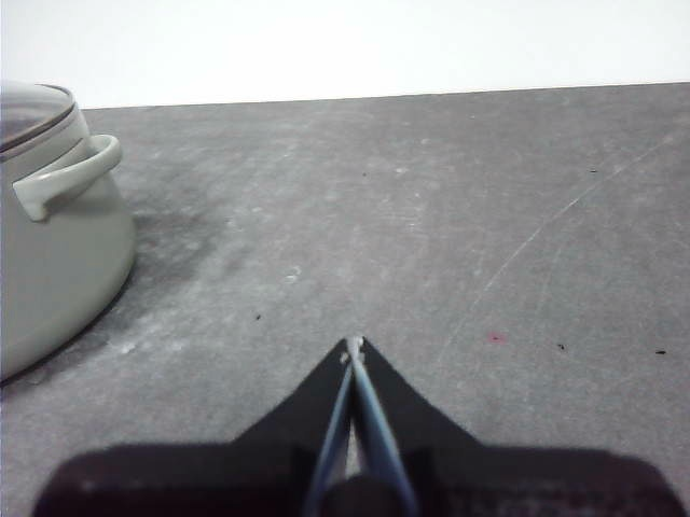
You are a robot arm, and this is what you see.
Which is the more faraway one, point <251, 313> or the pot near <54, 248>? Point <251, 313>, by depth.
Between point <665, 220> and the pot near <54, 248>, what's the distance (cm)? They're about 43.6 centimeters apart.
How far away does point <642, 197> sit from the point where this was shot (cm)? It's 41.9 centimeters away.
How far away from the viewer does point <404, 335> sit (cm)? I'd say 30.9 centimeters.
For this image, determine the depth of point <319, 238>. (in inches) That's 16.5 inches.
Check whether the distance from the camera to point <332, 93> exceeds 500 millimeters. yep
